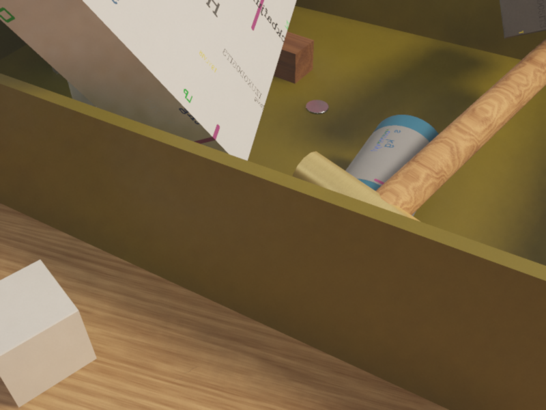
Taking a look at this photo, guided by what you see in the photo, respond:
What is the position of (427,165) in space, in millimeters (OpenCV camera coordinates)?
(93, -24, 362)

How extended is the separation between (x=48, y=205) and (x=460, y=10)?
1.403ft

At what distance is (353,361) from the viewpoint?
349mm

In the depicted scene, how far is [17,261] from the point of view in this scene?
41.2 centimetres

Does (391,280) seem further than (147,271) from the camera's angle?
No

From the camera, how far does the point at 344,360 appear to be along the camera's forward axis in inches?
13.89

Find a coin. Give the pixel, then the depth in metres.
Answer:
[317, 106], 0.534 metres

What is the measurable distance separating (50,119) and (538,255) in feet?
1.067

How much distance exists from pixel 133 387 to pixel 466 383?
18.2 cm

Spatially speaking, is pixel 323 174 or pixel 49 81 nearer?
pixel 323 174

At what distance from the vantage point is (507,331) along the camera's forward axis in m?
0.271

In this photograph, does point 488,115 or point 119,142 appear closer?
point 119,142

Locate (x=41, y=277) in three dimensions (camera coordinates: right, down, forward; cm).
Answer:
(-13.0, 4.1, 33.9)

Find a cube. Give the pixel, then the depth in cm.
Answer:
[295,58], 54.7 cm

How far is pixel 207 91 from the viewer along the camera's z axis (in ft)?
1.217

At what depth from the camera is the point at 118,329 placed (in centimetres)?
37.1

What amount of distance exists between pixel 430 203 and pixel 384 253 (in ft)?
0.591

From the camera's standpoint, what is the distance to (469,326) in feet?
0.924

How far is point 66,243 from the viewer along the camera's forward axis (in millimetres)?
424
